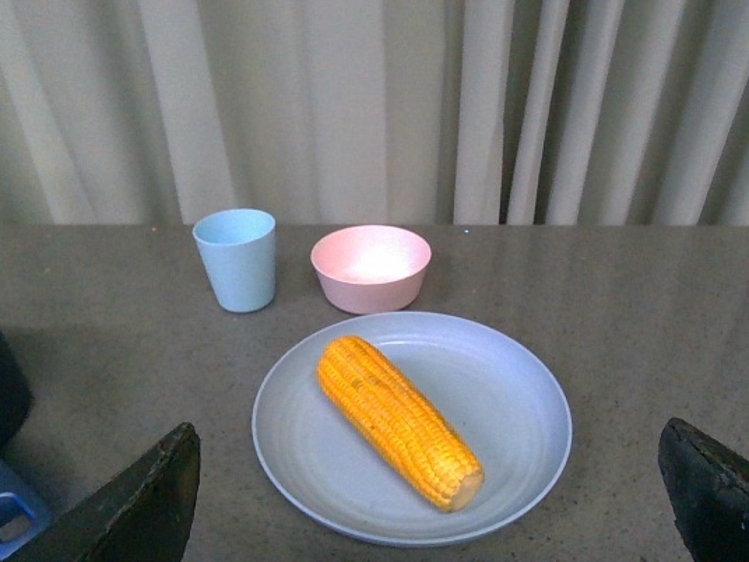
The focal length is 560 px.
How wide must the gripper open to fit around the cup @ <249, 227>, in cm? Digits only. 6.5
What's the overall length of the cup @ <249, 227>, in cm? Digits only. 10.2
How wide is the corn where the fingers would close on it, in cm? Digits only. 4.9
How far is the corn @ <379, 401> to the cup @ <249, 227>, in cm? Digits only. 26.4
